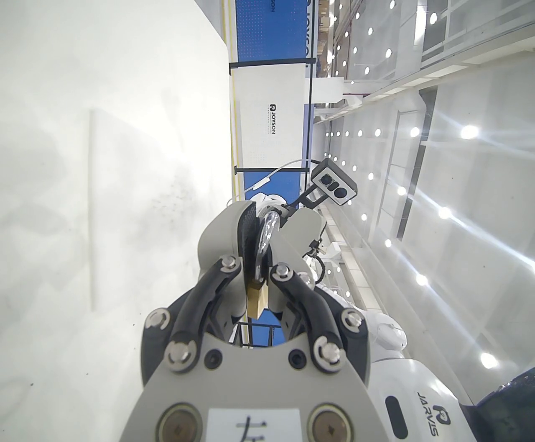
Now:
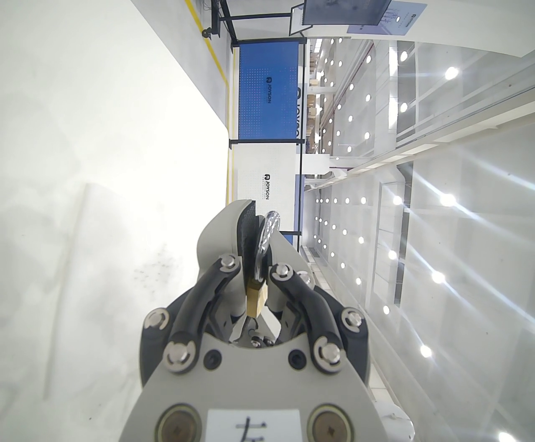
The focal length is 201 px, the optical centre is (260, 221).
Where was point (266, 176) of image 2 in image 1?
[272, 106]
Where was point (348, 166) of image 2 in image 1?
[364, 92]
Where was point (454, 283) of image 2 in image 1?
[461, 219]
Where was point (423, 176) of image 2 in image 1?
[445, 104]
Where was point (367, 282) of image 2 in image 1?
[372, 218]
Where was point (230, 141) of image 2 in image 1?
[230, 65]
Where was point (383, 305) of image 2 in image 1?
[386, 239]
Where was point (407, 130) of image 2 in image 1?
[434, 48]
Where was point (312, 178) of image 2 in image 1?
[322, 108]
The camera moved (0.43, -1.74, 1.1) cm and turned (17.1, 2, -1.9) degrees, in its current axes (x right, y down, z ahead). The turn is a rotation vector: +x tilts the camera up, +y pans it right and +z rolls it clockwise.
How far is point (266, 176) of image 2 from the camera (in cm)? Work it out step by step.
Match in image 1: (272, 106)
Lens distortion: small
With the camera's turn undone = (272, 106) rotated by (-17.1, -2, 1.9) degrees = (266, 176)
Disparity in x = 266 - 266 = 0 px, too small to triangulate
Depth: about 313.7 cm
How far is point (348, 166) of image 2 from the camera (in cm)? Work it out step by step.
Match in image 1: (364, 92)
Lens distortion: small
With the camera's turn undone = (364, 92) rotated by (-17.1, -2, 1.9) degrees = (346, 169)
Disparity in y = 169 - 166 = 3 px, too small to triangulate
Depth: about 664.4 cm
